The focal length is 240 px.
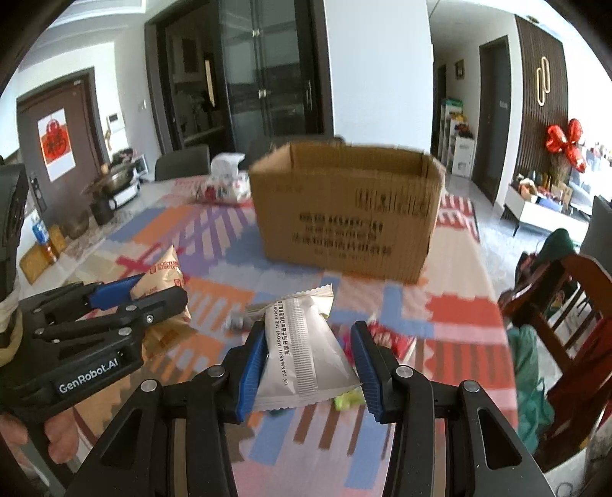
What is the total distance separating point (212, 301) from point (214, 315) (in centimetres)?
2.7

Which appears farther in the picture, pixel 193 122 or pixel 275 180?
pixel 193 122

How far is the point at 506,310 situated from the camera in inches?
12.42

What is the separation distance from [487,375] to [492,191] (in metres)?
3.003

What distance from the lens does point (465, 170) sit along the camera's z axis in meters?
2.738

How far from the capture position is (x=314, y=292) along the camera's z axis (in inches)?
5.11

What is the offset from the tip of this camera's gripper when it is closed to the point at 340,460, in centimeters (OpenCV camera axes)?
(2.6, 13.3, 2.0)

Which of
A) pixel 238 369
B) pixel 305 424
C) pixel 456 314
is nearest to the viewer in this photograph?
pixel 238 369

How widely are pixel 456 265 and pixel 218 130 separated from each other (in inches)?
113.71

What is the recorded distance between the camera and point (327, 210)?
272 millimetres

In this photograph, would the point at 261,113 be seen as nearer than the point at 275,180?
No

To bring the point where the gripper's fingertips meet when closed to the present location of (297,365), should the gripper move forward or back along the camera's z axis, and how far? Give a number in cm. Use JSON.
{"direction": "back", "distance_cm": 3.3}

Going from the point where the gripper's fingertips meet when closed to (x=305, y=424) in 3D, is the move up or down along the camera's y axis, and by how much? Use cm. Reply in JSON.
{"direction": "down", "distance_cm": 11.1}

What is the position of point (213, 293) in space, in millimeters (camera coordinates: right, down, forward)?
(-140, 43, 322)

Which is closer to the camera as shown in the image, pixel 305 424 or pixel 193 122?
pixel 305 424

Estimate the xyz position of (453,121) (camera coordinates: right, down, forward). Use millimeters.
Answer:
(2213, -2186, 2629)

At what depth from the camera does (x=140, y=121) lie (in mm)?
1489

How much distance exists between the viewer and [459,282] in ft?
0.971

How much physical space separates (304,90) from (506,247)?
1.985 metres

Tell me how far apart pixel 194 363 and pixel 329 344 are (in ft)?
0.679

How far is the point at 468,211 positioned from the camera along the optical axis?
18.62 inches

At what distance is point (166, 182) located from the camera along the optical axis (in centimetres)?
88.0

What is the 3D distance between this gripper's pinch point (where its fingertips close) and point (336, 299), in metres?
0.172

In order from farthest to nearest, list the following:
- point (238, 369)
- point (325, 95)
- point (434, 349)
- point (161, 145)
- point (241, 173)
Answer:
point (161, 145), point (325, 95), point (241, 173), point (434, 349), point (238, 369)

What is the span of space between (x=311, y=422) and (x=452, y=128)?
158.39 inches

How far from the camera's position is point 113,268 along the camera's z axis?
0.394 metres

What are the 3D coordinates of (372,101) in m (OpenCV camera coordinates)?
(0.362, -0.938, 1.095)
